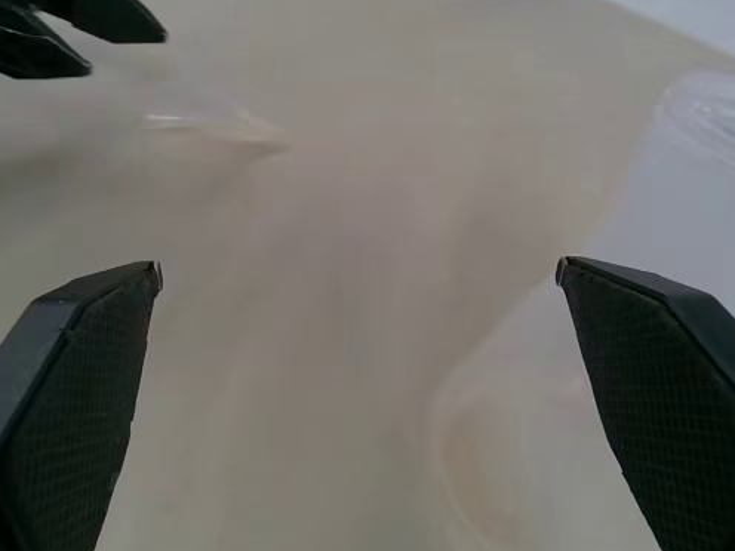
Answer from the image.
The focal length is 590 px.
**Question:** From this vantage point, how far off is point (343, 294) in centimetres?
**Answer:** Around 24.7 centimetres

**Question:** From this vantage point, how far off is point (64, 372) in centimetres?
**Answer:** Around 6.4 centimetres

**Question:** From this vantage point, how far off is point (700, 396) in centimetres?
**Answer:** Around 6.9 centimetres

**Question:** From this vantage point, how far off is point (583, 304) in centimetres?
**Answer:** Around 9.7 centimetres

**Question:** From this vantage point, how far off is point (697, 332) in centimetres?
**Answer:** Around 7.0 centimetres

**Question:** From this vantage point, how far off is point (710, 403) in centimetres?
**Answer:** Around 6.7 centimetres

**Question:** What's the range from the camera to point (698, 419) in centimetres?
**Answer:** Around 6.9 centimetres

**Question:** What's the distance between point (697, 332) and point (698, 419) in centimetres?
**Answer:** Around 1.0 centimetres

